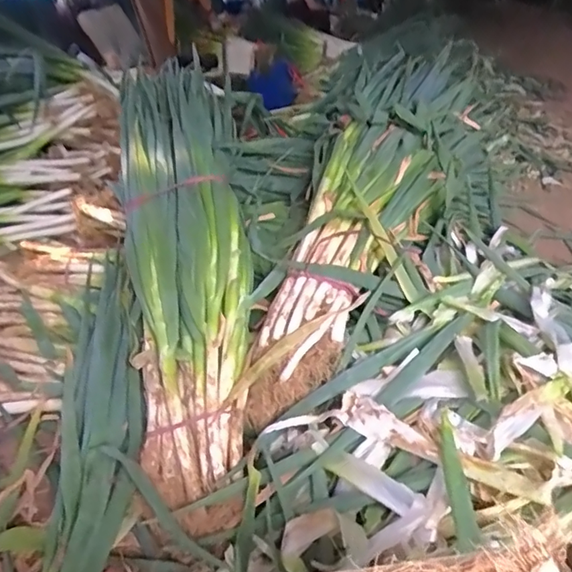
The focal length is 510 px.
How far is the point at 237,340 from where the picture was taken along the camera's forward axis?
977 mm

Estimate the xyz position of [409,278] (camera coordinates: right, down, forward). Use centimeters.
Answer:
(25.9, -1.6, 106.8)

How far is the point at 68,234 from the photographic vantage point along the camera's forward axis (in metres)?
1.81

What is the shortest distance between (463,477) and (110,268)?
90.4 cm

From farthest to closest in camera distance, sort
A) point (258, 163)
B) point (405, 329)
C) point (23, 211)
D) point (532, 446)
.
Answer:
point (23, 211) → point (258, 163) → point (405, 329) → point (532, 446)

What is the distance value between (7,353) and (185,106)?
71.4 centimetres

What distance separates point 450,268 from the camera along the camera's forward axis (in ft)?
3.62

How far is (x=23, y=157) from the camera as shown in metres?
1.86

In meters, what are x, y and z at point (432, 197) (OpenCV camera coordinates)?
(0.336, -0.202, 1.173)

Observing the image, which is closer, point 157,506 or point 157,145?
point 157,506

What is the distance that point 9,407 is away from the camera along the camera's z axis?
3.590 feet

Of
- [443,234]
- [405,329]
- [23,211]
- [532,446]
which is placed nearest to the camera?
[532,446]

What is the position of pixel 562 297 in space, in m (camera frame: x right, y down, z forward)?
(0.620, 0.025, 1.143)

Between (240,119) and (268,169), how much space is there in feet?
3.89

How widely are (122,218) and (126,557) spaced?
748 mm

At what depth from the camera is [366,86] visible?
1.31 m

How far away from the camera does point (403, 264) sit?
1.06 m

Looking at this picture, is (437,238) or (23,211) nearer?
(437,238)

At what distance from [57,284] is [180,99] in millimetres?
570

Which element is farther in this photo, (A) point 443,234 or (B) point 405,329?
(A) point 443,234

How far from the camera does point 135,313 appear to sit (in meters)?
1.06

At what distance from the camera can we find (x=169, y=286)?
100.6cm

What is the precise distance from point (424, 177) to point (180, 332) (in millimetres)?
631
